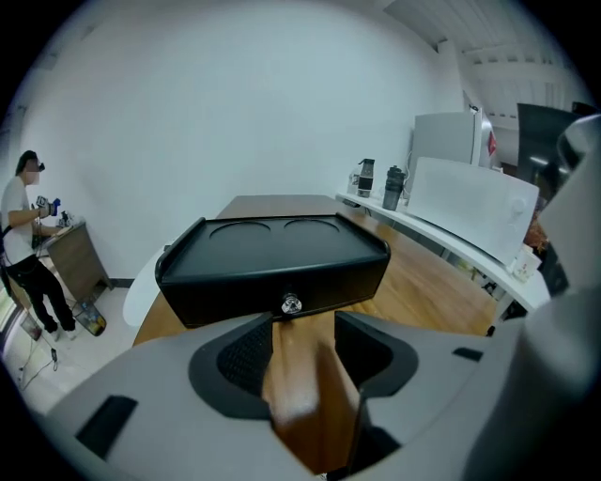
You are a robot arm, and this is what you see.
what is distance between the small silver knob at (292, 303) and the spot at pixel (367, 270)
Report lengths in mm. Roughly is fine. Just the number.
85
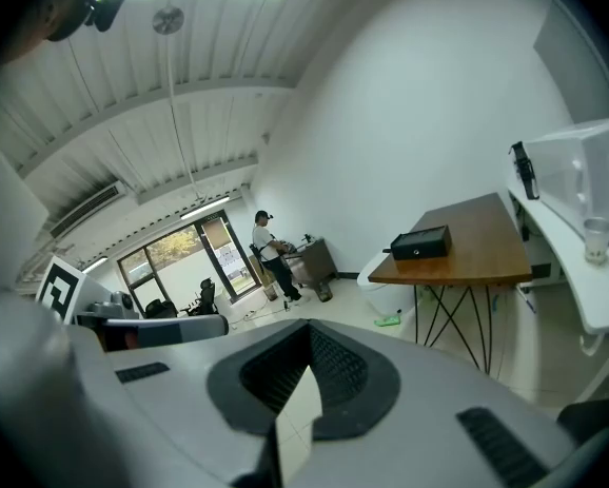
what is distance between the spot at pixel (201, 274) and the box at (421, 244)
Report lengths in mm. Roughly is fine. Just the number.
4618
